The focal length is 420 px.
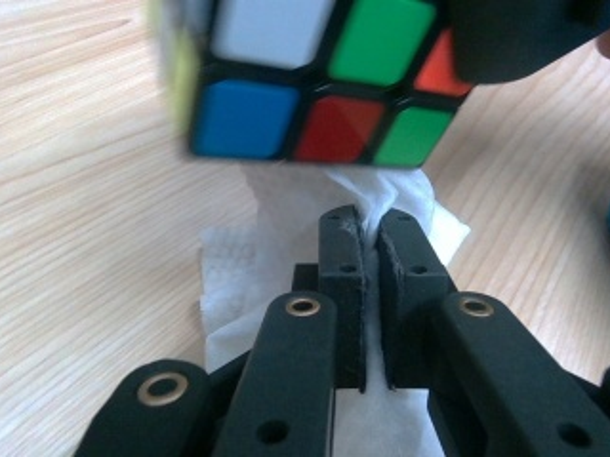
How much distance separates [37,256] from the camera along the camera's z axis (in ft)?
0.42

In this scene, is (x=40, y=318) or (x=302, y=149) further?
(x=40, y=318)

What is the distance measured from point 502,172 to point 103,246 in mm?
173

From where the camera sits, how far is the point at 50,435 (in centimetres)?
10.2

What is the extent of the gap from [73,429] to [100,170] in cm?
8.7

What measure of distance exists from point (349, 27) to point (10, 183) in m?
0.13

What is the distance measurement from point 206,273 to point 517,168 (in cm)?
15.7

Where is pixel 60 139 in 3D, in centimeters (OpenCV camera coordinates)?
(-9.0, -3.3, 15.7)

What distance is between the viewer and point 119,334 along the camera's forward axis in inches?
4.69

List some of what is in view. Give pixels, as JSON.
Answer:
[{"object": "tissue", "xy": [250, 258]}]

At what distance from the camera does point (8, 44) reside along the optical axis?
18.4cm

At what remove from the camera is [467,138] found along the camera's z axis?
206mm

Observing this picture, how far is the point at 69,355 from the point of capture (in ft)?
0.37

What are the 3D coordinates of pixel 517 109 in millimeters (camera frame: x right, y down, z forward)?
(122, -69, 231)

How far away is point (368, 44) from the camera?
0.221 feet

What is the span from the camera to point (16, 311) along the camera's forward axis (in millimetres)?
118

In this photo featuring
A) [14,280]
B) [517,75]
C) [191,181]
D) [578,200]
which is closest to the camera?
[517,75]

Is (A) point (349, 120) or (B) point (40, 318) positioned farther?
(B) point (40, 318)
